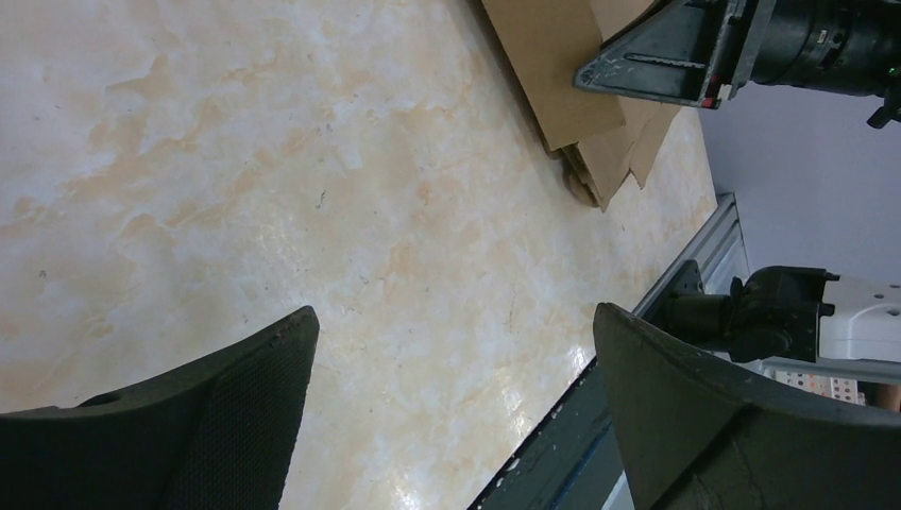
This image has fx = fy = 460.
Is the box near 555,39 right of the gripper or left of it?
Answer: right
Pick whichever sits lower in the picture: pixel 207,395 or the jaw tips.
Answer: pixel 207,395
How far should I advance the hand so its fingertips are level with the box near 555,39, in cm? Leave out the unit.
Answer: 23.5
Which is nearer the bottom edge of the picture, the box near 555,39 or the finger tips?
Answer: the finger tips
